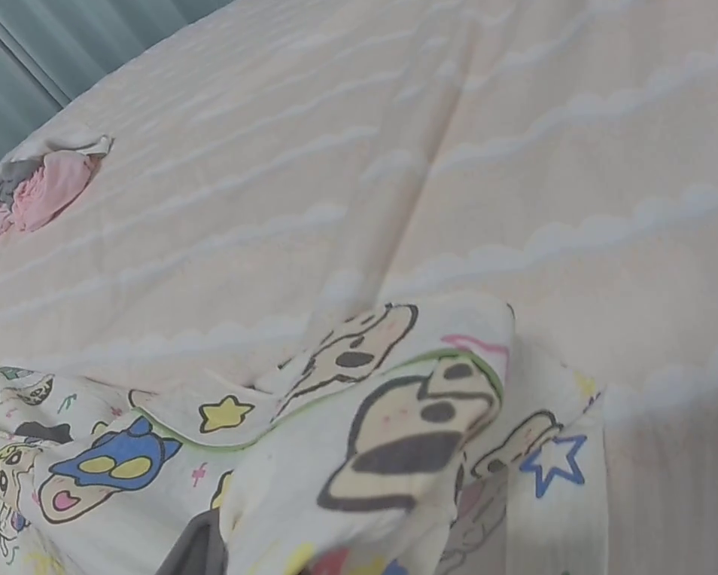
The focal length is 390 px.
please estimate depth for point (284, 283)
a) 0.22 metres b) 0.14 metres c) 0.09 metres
a) 0.22 metres
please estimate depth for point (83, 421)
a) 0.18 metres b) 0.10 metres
a) 0.18 metres
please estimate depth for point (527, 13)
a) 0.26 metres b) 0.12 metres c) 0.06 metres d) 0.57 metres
a) 0.26 metres
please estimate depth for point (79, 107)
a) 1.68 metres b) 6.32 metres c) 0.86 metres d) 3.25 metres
c) 0.86 metres
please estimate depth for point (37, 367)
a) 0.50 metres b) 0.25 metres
b) 0.25 metres
